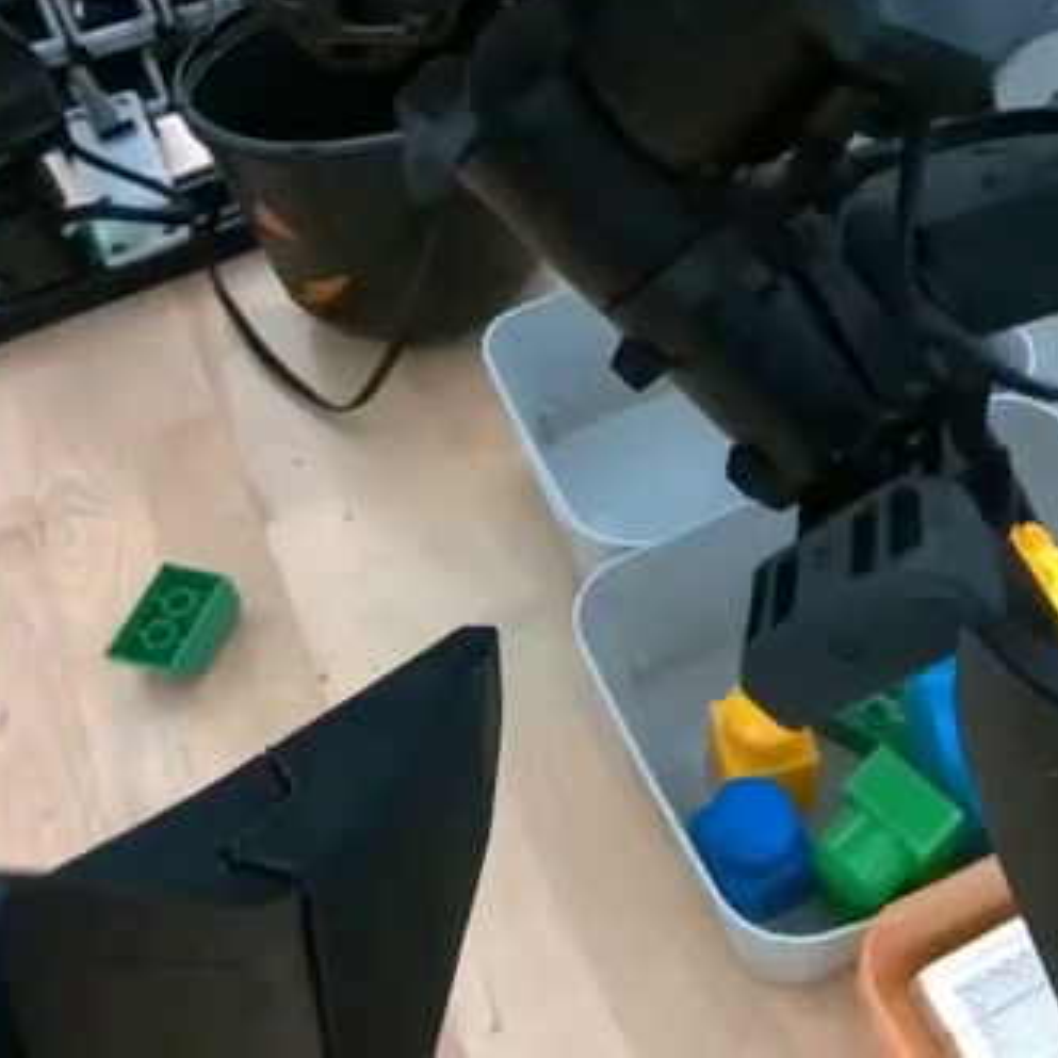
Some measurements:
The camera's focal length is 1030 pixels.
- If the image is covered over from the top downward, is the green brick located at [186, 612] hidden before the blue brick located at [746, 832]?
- Yes.
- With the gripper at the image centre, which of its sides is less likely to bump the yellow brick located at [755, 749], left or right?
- Left.
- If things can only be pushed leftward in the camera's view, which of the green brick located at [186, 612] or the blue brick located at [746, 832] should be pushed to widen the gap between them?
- The green brick.
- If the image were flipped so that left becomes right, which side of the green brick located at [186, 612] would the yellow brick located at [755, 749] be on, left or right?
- Left.
